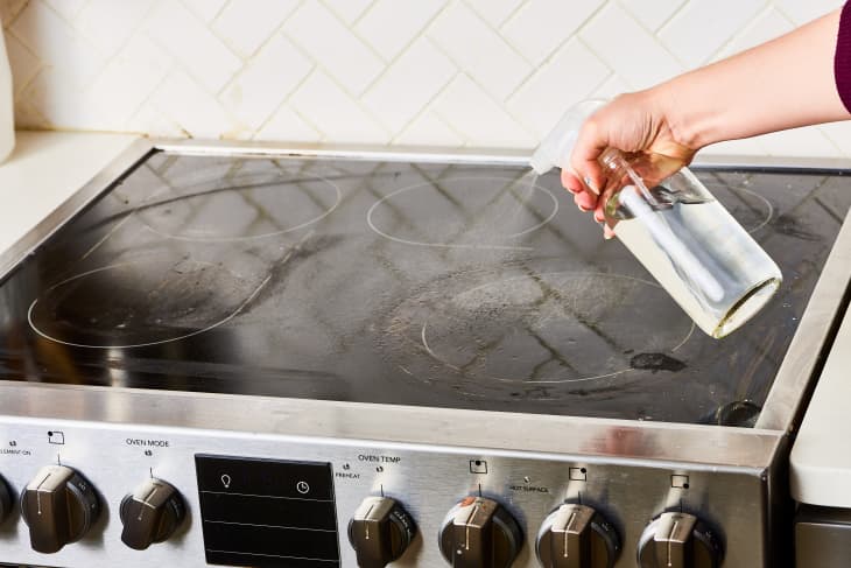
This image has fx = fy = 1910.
**Question:** To grasp the black knob located at (x=58, y=507), what opening width is needed (meters)? Leave out the unit.
**Answer:** 0.06

**Question:** how far away is the spray bottle nozzle located at (x=562, y=138) from the camera in this shot
I need it in meters. Leave out the unit.
**Answer:** 1.57

**Question:** Need depth of the black knob located at (x=58, y=507) from the camera. I need it in meters. Leave out the unit.
**Answer:** 1.45

